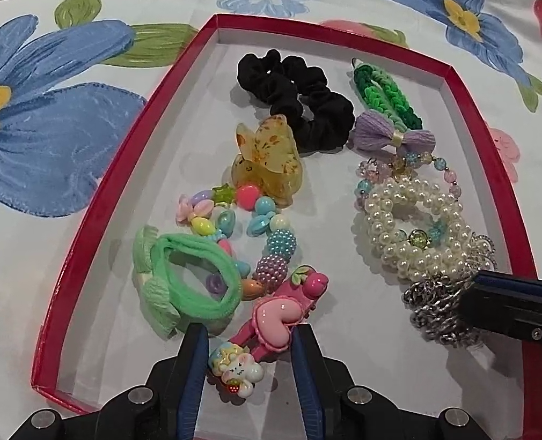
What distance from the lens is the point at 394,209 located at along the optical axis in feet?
0.528

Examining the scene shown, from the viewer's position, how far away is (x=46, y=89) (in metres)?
0.176

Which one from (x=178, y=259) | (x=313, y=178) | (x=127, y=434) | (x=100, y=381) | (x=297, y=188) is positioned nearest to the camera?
(x=127, y=434)

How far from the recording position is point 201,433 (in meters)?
0.101

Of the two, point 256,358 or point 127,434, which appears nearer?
point 127,434

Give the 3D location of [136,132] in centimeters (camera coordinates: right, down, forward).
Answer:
(-6.6, -4.5, 15.1)

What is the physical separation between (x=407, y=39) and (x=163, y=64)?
0.240m

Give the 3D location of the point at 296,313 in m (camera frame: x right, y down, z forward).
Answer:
(0.010, 0.035, 0.122)

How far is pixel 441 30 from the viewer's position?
0.327 meters

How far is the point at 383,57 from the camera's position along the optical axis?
253mm

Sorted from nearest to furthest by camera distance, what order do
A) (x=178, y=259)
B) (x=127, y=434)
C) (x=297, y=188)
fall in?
(x=127, y=434), (x=178, y=259), (x=297, y=188)

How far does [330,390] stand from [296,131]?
13.9 cm

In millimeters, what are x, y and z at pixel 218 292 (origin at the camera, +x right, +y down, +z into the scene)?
(-22, 30, 132)

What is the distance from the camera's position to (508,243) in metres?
0.154

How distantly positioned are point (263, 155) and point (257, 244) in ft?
0.137

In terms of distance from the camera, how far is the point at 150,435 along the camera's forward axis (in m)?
0.062

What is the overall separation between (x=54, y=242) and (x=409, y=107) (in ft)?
0.776

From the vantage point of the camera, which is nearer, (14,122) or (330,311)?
(330,311)

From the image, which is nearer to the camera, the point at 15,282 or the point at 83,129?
the point at 15,282

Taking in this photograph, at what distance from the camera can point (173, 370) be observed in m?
0.084

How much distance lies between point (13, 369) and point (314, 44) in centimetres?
29.8

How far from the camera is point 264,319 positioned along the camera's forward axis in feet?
0.387

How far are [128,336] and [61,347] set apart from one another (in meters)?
0.028
